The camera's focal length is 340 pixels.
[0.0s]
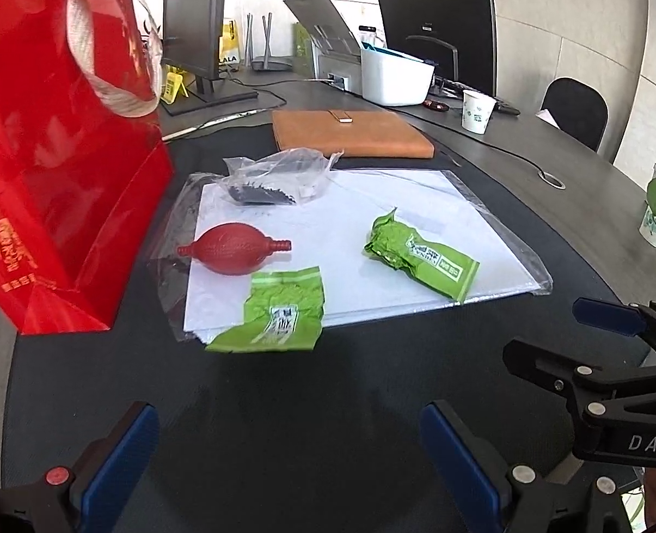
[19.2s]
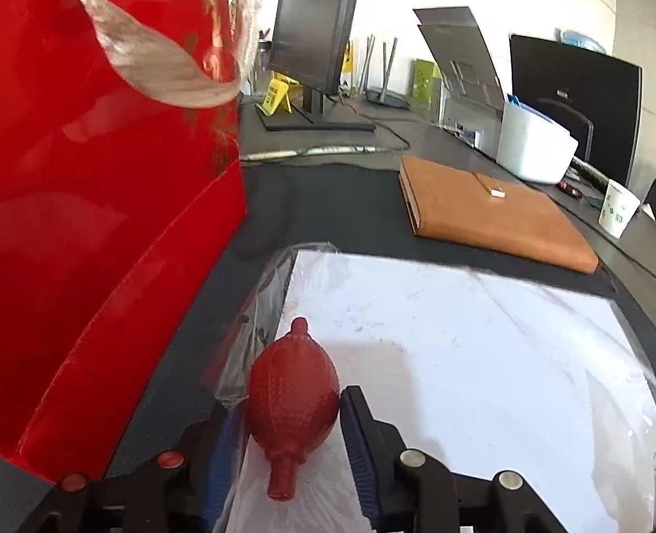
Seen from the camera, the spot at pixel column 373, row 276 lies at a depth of twenty-two centimetres.
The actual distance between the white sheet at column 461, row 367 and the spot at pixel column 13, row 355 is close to twenty centimetres.
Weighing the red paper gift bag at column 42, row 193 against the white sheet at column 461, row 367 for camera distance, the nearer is the red paper gift bag.
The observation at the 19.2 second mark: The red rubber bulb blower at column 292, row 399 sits ten centimetres from the camera.
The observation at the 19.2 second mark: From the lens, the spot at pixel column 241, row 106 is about seventy-two centimetres away.
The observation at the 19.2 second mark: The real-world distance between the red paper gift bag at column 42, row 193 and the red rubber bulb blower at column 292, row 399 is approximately eleven centimetres.
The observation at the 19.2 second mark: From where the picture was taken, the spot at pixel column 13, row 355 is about seven centimetres away.
